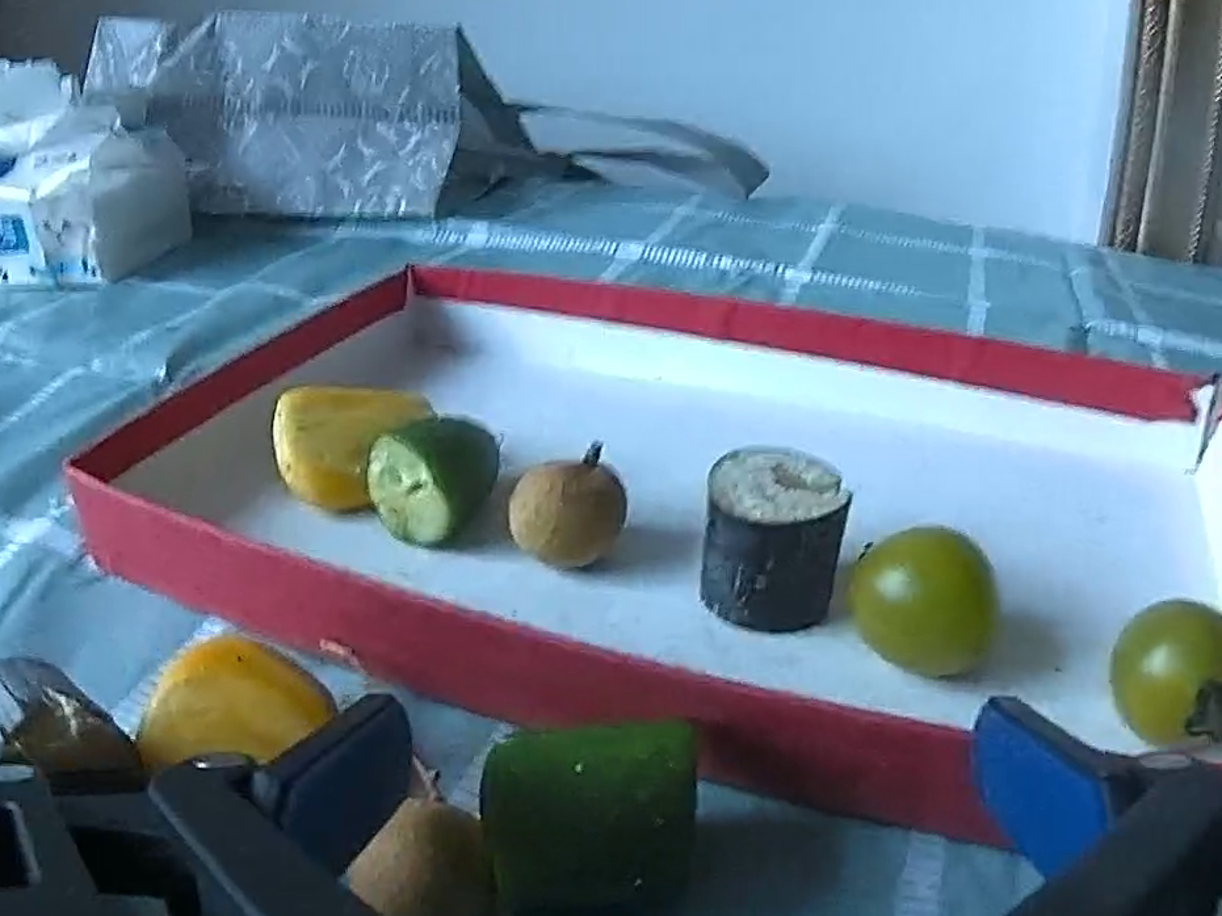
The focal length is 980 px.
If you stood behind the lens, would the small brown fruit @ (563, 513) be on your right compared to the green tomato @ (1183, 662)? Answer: No.
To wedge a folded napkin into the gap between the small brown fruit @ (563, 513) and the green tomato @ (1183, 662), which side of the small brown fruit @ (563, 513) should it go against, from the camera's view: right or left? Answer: Right.
